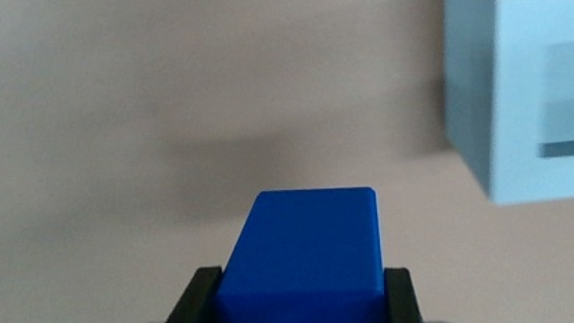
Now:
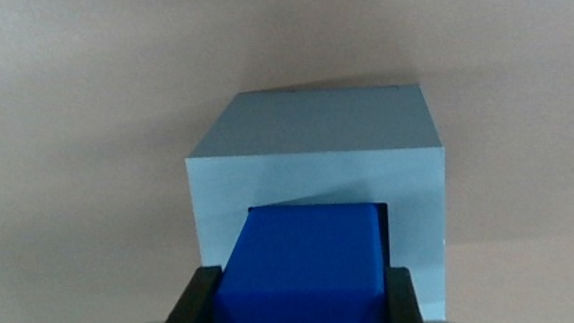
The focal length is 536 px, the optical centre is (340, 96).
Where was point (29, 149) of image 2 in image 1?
[214, 32]
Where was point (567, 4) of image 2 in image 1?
out of view
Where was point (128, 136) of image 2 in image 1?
[316, 16]
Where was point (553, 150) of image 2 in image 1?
out of view
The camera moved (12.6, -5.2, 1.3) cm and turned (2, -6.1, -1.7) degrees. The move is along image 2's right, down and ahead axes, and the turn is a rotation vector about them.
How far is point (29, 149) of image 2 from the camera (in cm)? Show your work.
Match in image 1: (214, 32)
Lens distortion: small
Corrected for the turn = (214, 32) rotated by (-2, 6.1, 1.7) degrees = (275, 49)
Disparity in x = 275 − 29 = 246 px
Pixels from centre = 275 − 340 = -65 px
Depth = (focal length × move right − pixels from centre × move ahead) / disparity = (536 × 12.6 − (-65) × 1.3) / 246 = (6753.6 − (-84.5)) / 246 = 6838.1 / 246 = 27.8 cm
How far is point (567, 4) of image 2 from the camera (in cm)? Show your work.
Match in image 1: out of view, so can't triangulate
Depth by eye ≈ 24.2 cm
